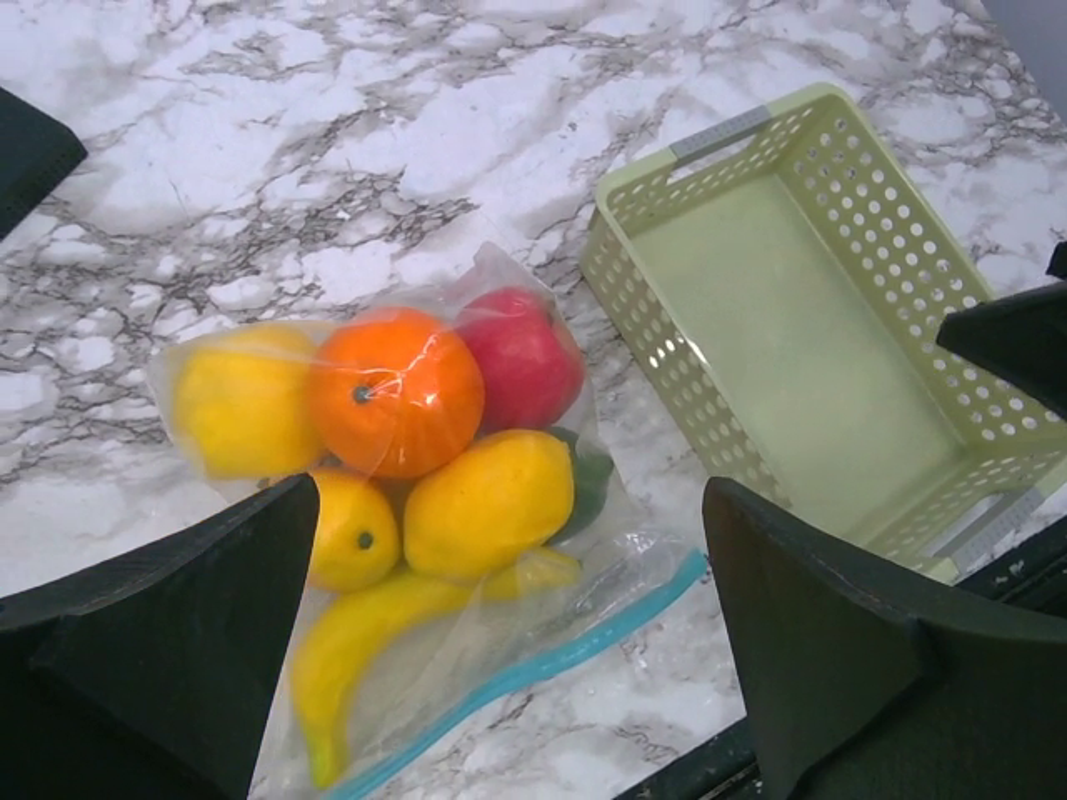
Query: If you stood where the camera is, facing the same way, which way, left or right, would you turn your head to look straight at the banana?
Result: left
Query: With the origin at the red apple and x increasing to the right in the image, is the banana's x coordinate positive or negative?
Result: negative
